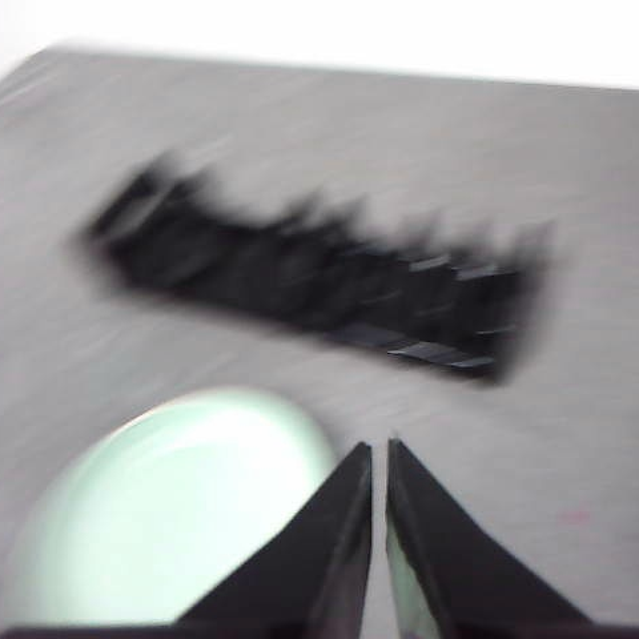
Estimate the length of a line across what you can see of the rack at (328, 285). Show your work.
Real span ≈ 41.4 cm
Edges: (100, 211), (533, 313)
Apparent span = √((533 − 100)² + (313 − 211)²) = 445 px
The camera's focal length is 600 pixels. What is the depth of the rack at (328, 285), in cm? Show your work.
Depth = focal length × real span ÷ apparent span = 600 × 41.4 ÷ 445 = 55.8 cm
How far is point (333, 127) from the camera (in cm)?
72.5
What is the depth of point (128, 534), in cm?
42.7
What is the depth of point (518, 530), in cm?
41.1
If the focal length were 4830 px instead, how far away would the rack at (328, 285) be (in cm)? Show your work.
Depth = focal length × real span ÷ apparent span = 4830 × 41.4 ÷ 445 = 449.4 cm
